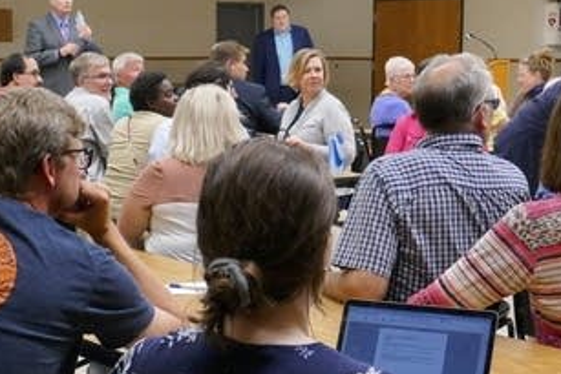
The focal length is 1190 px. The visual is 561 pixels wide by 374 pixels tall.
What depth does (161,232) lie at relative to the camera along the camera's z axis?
4.02m

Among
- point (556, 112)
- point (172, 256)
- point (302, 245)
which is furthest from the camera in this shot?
point (172, 256)

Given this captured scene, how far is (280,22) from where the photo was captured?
40.4 feet

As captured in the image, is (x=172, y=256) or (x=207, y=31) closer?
(x=172, y=256)

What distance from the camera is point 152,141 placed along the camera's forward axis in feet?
17.2

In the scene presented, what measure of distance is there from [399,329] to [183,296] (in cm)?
96

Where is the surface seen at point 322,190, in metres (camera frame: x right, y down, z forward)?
(0.06, 0.01, 1.64)

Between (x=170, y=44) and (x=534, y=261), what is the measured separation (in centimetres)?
1318

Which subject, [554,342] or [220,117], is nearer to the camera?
[554,342]

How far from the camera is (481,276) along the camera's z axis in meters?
2.62

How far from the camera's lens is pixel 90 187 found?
2.59m

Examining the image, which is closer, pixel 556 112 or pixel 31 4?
pixel 556 112

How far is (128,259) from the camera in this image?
8.78 ft

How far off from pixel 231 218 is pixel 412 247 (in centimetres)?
138

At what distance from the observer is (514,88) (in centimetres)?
1328

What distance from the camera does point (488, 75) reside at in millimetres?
3235

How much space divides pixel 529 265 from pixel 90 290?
1.01 meters

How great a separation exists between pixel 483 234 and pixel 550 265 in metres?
0.38

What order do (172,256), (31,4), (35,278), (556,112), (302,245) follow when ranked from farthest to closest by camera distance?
(31,4)
(172,256)
(556,112)
(35,278)
(302,245)

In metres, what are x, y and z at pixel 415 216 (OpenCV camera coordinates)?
(0.33, 0.07, 2.93)

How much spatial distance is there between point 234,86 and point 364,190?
16.1 ft

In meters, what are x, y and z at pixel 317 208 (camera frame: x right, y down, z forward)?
(0.05, 0.03, 1.63)

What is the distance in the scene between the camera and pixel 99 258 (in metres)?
2.15
